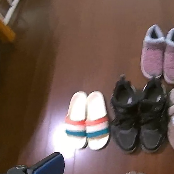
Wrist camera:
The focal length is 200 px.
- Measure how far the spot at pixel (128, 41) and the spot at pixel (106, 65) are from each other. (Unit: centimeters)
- 17.3 cm
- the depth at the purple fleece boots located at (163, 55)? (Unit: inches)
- 31.4 in
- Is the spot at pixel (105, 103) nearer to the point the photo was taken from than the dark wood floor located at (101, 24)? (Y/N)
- Y
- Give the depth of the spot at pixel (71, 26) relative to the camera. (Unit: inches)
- 42.2 in
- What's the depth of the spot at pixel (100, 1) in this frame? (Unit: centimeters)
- 110.1 cm
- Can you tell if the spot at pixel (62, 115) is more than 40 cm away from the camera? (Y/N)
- Y
